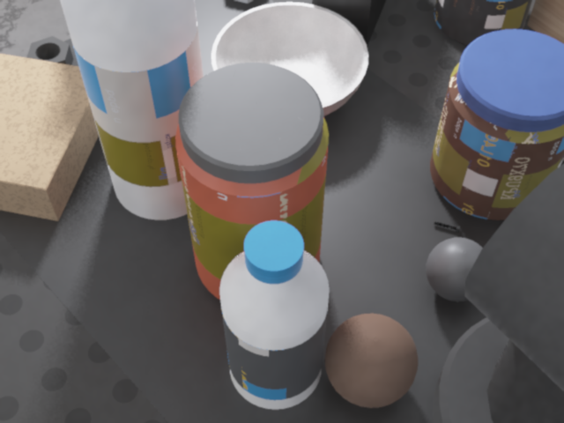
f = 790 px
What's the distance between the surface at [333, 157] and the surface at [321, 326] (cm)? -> 20.8cm
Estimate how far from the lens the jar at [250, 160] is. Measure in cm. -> 41.6cm
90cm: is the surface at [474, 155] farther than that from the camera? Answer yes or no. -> no
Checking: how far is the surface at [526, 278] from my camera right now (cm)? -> 34.1cm
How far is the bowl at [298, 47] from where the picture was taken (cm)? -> 67.2cm
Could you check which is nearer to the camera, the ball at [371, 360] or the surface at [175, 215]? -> the ball at [371, 360]
